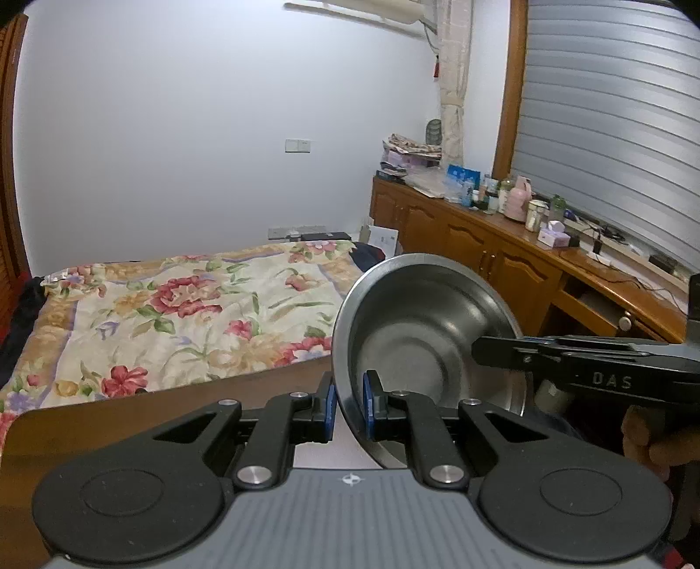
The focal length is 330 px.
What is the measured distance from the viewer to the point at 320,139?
1.950m

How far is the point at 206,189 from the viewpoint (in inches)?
69.90

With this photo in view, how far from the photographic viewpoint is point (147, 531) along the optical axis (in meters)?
0.036

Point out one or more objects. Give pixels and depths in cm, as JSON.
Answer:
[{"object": "steel bowl", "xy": [420, 332], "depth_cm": 20.5}, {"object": "flowered bed", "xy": [174, 315], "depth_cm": 91.4}]

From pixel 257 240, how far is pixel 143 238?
0.777 m

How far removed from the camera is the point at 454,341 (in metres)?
0.208

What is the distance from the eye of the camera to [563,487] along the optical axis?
1.84 inches

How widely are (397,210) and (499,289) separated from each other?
93.5 cm

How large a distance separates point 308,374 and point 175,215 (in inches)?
71.39

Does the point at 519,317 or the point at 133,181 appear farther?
the point at 133,181

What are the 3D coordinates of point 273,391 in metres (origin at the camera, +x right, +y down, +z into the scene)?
(-0.099, 0.109, 0.384)

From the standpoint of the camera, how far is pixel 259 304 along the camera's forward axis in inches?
41.53

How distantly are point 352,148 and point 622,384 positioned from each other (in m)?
2.256

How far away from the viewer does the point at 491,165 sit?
178.0 cm

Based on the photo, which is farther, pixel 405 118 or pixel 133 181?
pixel 405 118

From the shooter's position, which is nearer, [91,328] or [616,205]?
[91,328]

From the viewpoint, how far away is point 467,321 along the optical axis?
0.205 meters

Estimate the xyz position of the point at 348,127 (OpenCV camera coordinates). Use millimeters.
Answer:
(-36, -1190, 1984)
